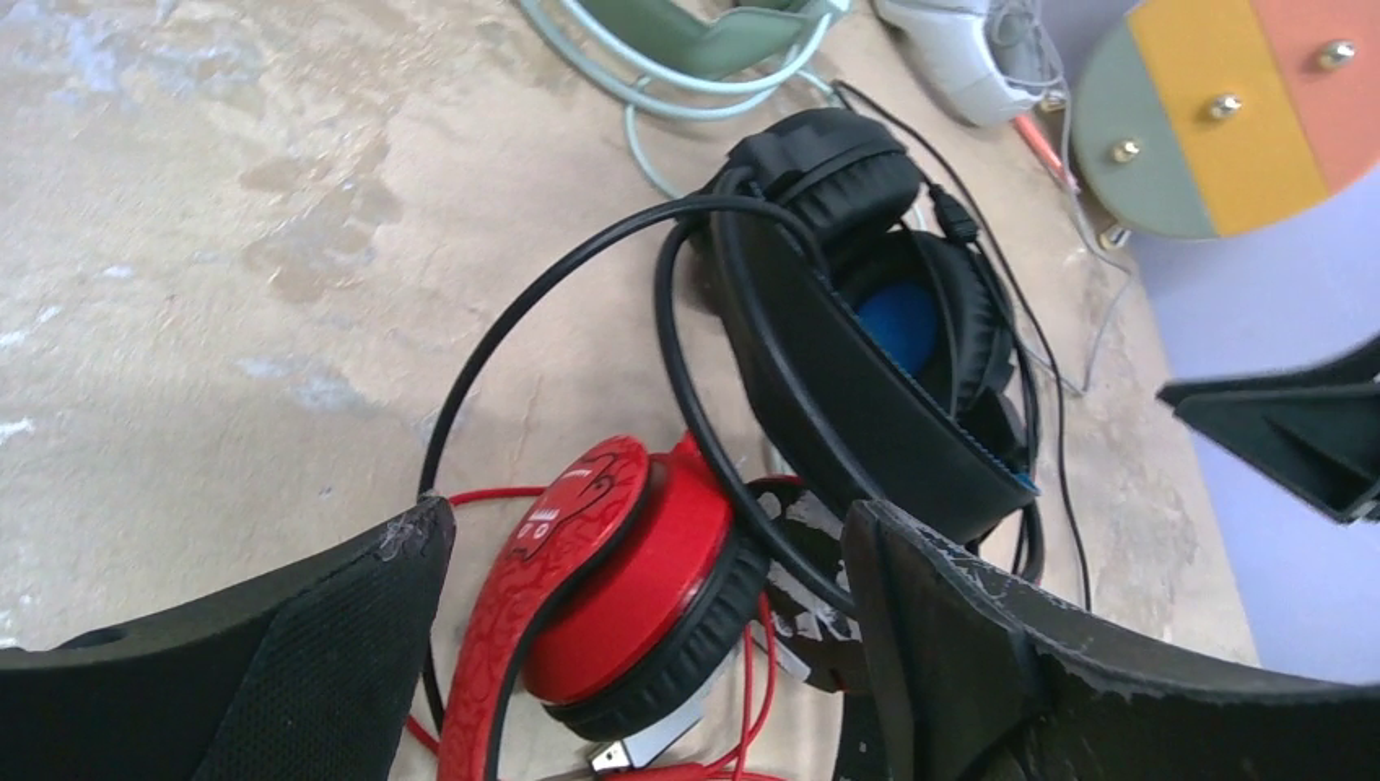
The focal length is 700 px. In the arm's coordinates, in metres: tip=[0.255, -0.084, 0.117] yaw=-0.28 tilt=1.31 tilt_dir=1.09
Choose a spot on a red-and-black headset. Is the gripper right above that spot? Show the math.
Red-and-black headset: pixel (628, 594)
Spot straight below the gripper: (559, 551)
Offset right in the picture ≈ 0.013 m
Offset up in the picture ≈ -0.011 m
Picture right, in the arm's axes = (cos(yaw), sin(yaw)) = (cos(-0.28), sin(-0.28)) = (0.961, -0.276)
Picture up, in the arm's axes = (-sin(yaw), cos(yaw)) = (0.276, 0.961)
Move = offset right * picture right + offset up * picture up = 0.013 * (0.961, -0.276) + (-0.011) * (0.276, 0.961) = (0.009, -0.014) m
New position = tip + move = (0.255, -0.084) + (0.009, -0.014) = (0.264, -0.098) m
Length of the move = sqrt(0.009^2 + (-0.014)^2) = 0.017 m
Lined up (within 0.02 m)? 0.017 < 0.02, so yes
